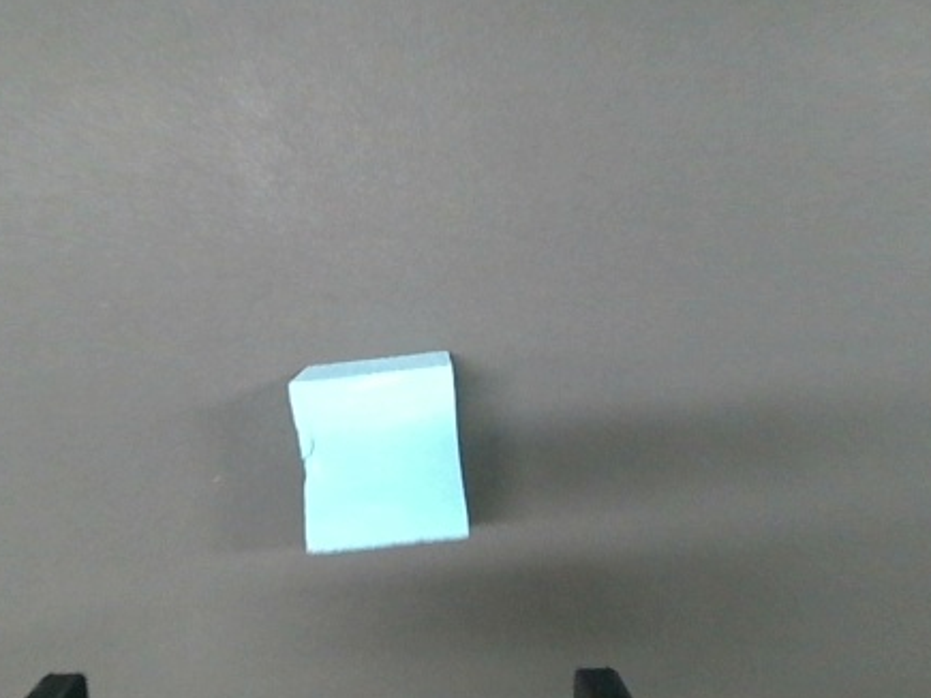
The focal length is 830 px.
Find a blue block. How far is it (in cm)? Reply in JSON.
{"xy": [373, 418], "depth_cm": 28.7}
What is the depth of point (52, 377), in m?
0.35
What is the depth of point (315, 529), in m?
0.29
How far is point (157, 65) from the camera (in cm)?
33.2
